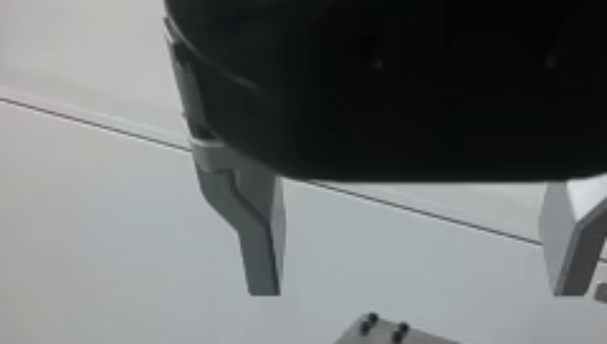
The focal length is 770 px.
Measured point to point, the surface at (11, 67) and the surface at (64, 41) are 0.13 metres apart.
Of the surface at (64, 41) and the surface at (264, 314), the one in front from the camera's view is the surface at (264, 314).
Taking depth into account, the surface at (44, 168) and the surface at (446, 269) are 0.70 metres apart.
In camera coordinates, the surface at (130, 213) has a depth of 1.31 metres.
